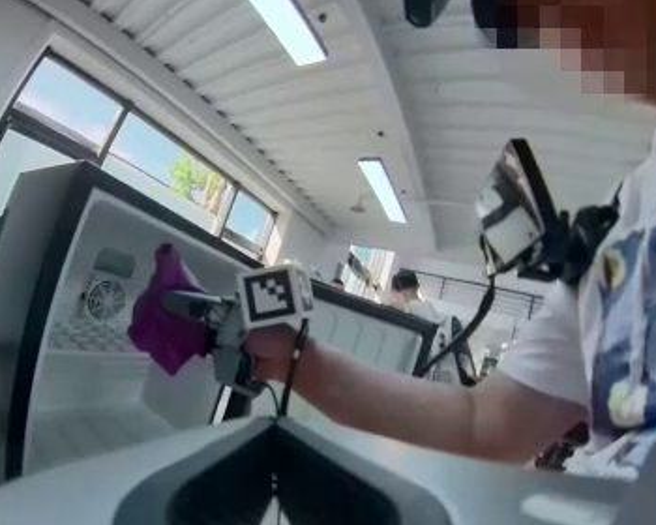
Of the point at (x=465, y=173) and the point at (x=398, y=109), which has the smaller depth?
The point at (x=398, y=109)
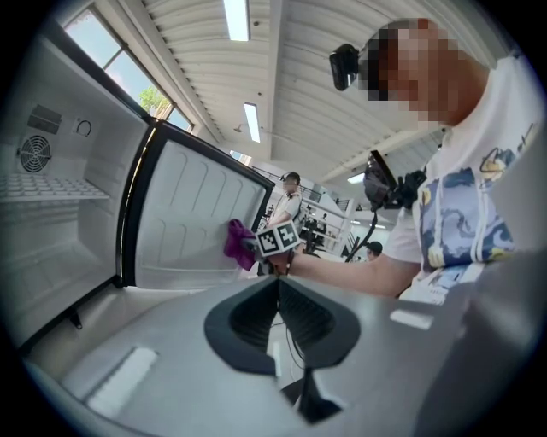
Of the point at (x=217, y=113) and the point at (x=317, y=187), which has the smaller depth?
The point at (x=217, y=113)
